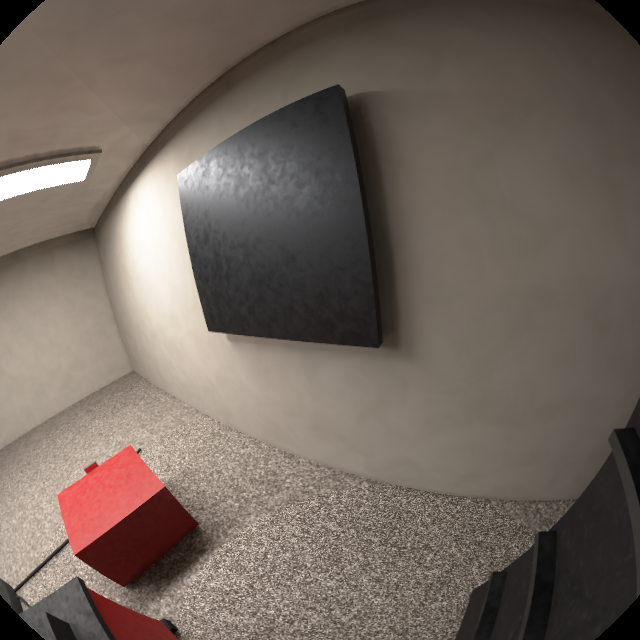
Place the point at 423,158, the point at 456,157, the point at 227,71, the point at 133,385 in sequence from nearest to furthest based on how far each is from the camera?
1. the point at 456,157
2. the point at 423,158
3. the point at 227,71
4. the point at 133,385

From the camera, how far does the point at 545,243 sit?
0.743 m

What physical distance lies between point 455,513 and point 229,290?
226.8cm

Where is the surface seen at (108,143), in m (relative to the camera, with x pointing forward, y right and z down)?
(1.386, -2.006, -1.674)

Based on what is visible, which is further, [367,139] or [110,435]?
[110,435]

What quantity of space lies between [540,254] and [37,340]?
6649mm

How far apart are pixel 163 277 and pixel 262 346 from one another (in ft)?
4.852

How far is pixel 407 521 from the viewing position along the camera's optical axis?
133.1cm

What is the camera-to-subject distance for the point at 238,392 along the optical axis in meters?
2.261

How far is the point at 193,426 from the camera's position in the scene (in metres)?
2.721

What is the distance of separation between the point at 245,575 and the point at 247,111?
304.6 centimetres

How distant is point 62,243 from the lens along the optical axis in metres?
3.017

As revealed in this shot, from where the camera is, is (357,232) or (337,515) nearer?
(357,232)

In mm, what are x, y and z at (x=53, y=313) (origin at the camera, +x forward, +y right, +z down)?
(2987, -5183, -126)

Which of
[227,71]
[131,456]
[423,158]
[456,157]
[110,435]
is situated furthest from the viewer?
[110,435]

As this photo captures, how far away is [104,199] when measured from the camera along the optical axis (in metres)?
2.608

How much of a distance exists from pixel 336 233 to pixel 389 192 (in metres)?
0.316

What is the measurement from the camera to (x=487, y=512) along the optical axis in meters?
1.171

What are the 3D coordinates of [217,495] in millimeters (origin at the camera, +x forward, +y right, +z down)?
(1741, -902, 1545)

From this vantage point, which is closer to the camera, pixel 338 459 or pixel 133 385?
pixel 338 459

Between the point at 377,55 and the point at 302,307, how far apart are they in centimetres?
143.2

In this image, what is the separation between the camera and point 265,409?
212.7 centimetres

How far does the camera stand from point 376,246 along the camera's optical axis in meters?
1.160
